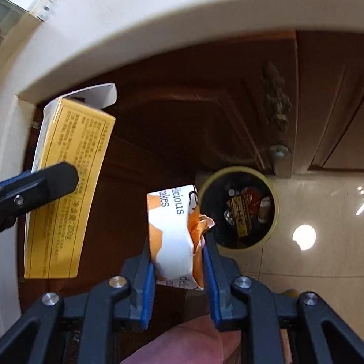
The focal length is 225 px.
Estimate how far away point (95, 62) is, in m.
0.186
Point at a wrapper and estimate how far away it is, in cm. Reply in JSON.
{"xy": [177, 236], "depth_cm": 10.1}
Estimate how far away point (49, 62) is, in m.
0.206
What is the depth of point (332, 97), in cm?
22.1
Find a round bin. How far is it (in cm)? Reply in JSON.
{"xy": [239, 209], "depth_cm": 76.9}
